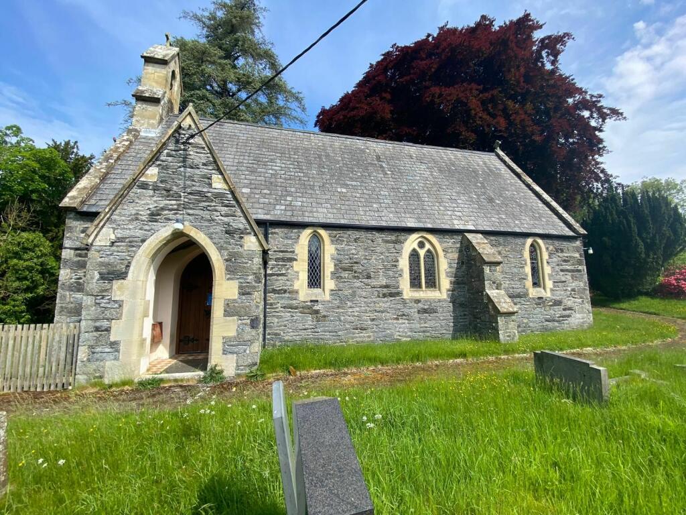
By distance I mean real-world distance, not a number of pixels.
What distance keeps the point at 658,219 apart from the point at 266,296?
25676mm

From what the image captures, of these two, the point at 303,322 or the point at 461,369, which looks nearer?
the point at 461,369

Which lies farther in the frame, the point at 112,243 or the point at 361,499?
the point at 112,243

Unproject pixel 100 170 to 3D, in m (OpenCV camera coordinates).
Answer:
(-7.03, -2.51, 8.78)

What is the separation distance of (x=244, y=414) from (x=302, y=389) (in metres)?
2.07

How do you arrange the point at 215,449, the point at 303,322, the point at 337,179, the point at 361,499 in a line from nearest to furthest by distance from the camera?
1. the point at 361,499
2. the point at 215,449
3. the point at 303,322
4. the point at 337,179

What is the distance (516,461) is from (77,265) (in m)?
9.32

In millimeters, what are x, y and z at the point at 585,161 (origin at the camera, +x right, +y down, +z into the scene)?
(16690, -6607, 20844)

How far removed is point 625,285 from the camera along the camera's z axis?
62.5 feet

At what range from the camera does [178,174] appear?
7309mm

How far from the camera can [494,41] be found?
2133 cm

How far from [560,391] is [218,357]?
661cm

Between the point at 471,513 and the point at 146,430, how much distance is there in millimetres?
3665

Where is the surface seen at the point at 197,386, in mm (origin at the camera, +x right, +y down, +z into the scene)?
(-3136, 2775, 6527)

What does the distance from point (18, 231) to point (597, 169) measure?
31243 mm

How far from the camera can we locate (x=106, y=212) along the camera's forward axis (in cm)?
686

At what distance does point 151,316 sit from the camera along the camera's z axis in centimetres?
772

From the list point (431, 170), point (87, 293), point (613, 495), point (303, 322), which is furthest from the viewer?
point (431, 170)

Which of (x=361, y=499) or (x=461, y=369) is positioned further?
(x=461, y=369)

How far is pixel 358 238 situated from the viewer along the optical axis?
10492 millimetres

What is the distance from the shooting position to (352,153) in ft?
45.4

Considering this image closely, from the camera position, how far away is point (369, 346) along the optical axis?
9297mm

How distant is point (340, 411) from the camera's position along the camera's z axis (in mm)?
2246
